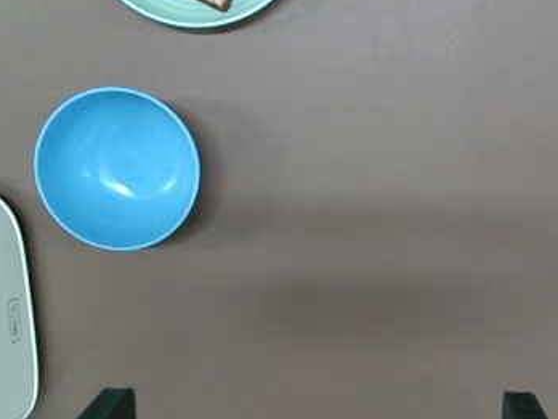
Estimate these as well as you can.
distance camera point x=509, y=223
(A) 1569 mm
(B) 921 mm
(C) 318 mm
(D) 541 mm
D
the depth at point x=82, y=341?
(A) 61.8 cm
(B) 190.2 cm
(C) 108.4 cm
A
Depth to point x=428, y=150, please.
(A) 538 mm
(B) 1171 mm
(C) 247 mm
A
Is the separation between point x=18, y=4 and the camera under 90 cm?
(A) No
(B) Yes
B
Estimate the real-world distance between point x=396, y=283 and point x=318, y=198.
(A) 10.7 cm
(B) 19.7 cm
A
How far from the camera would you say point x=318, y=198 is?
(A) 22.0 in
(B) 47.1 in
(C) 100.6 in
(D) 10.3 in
A
